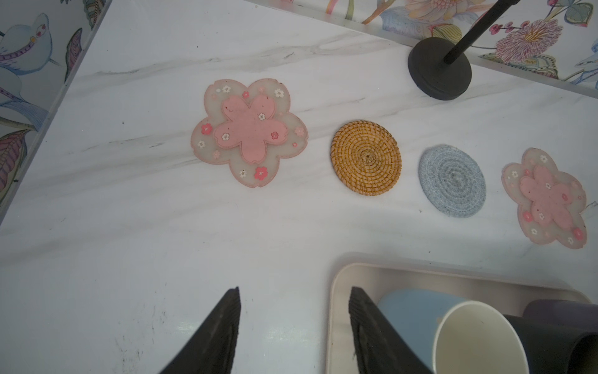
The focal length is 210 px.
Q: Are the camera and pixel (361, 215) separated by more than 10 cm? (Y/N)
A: Y
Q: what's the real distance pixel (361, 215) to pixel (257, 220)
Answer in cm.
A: 13.9 cm
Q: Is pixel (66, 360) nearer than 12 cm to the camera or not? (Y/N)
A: N
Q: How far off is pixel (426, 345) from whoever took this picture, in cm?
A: It's roughly 16.1 cm from the lens.
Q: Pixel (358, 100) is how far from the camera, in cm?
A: Looks like 33.2 cm.
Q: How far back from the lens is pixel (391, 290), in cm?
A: Maybe 26.3 cm.
